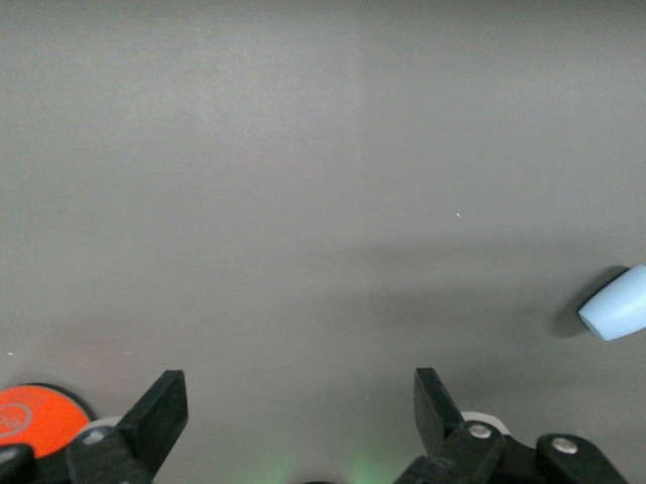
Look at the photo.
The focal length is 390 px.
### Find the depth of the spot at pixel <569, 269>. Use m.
0.583

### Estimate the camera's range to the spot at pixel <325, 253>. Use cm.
57.2

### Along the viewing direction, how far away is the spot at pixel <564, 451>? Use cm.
9.4

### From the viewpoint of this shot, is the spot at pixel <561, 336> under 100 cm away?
yes

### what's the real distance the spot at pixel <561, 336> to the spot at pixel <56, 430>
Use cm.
78.4

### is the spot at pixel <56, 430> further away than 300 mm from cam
yes

